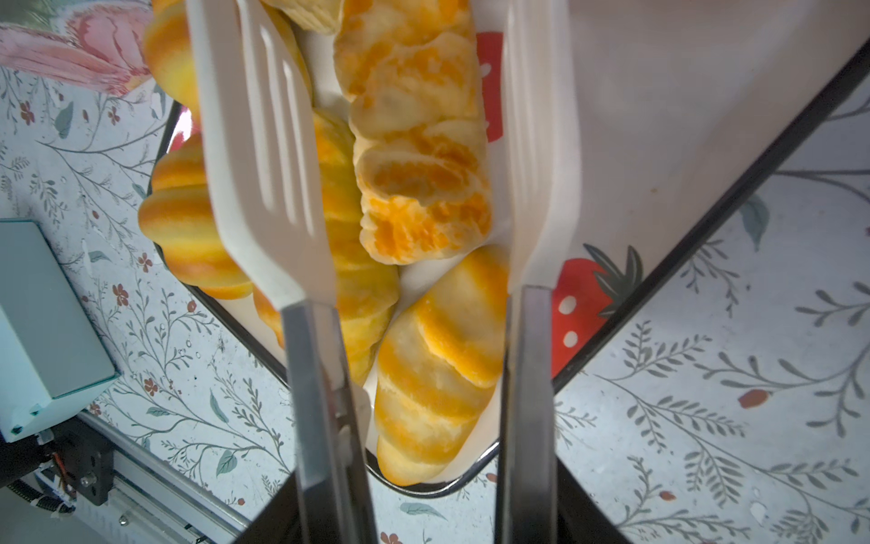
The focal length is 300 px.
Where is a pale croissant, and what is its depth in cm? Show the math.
Position in the image: (419, 164)
Endpoints: (355, 135), (484, 118)
Size in the image = √((484 - 355)² + (135 - 118)²) = 130 px
Physical size ≈ 5.2 cm
Depth = focal length · physical size / size in the image = 300 · 5.2 / 130 = 12.0 cm
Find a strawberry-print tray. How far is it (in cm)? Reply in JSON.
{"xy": [659, 118], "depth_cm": 12.7}
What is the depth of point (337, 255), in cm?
13.7
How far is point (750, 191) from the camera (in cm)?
11.3
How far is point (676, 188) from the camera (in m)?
0.128
